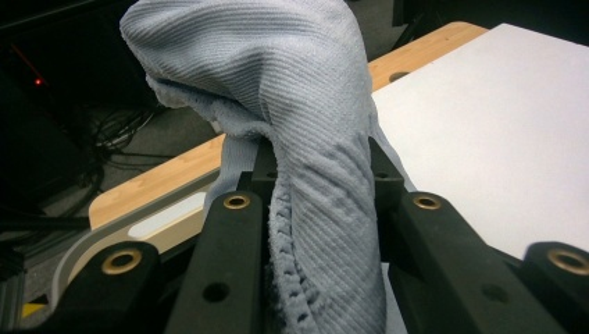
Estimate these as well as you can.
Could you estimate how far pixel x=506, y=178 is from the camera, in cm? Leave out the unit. 35.2
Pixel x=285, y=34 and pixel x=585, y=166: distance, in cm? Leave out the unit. 43.3
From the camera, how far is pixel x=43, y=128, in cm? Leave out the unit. 118.1
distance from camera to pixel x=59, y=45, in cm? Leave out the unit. 137.7
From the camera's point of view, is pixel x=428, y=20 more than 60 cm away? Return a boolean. true
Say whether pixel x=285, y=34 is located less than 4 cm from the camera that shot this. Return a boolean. false
